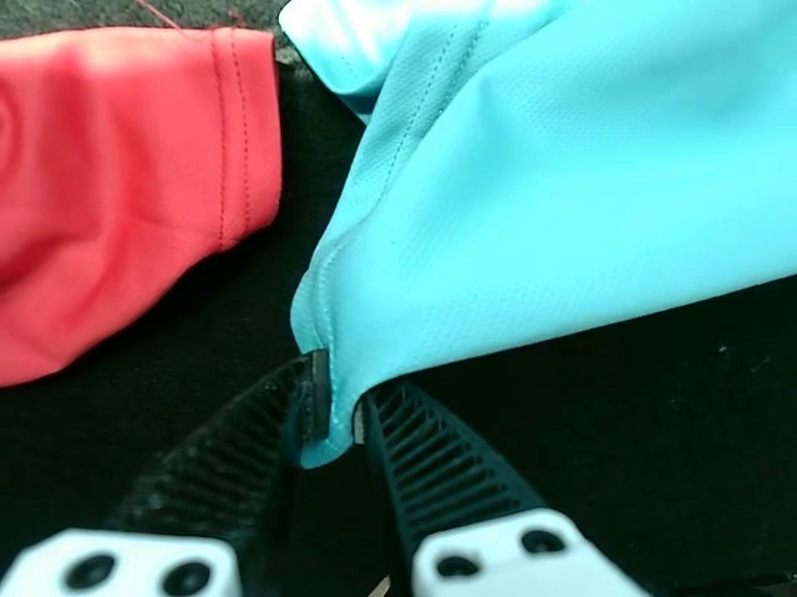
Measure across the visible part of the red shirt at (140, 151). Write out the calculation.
True size ≈ 8.8 cm
Edge pixels: (140, 27), (140, 315)
Apparent size = 315 − 27 = 288 px
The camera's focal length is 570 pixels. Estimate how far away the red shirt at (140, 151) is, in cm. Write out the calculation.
Distance from the camera = focal length × true size ÷ apparent size = 570 × 8.8 ÷ 288 = 17.4 cm
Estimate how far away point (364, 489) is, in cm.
22.7
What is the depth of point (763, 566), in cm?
23.3
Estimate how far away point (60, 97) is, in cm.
16.5
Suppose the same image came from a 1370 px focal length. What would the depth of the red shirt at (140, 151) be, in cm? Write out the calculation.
Distance from the camera = focal length × true size ÷ apparent size = 1370 × 8.8 ÷ 288 = 41.9 cm
